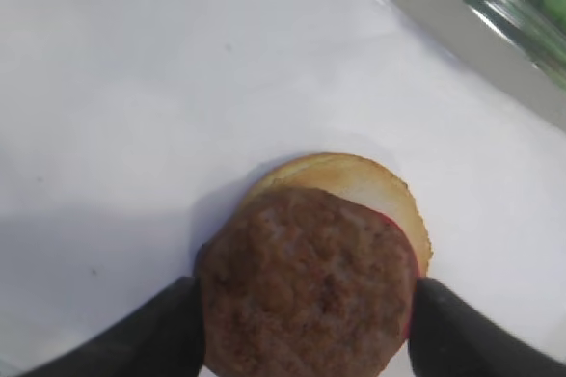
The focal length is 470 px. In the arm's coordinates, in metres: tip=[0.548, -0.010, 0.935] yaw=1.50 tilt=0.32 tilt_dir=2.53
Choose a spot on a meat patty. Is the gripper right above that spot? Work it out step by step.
Meat patty: pixel (307, 274)
Going straight down, the gripper lands at: (287, 272)
Gap right in the image ≈ 0.007 m
Gap up in the image ≈ -0.001 m
Image right, in the arm's axes = (cos(yaw), sin(yaw)) = (cos(1.50), sin(1.50)) = (0.071, 0.997)
Image up, in the arm's axes = (-sin(yaw), cos(yaw)) = (-0.997, 0.071)
Move = gap right · image right + gap up · image up = 0.007 · (0.071, 0.997) + (-0.001) · (-0.997, 0.071) = (0.001, 0.007) m
Target = tip + move = (0.548, -0.010) + (0.001, 0.007) = (0.549, -0.003) m
Length of the move = √(0.001² + 0.007²) = 0.007 m
Lined up (within 0.02 m)? 0.007 < 0.02, so yes
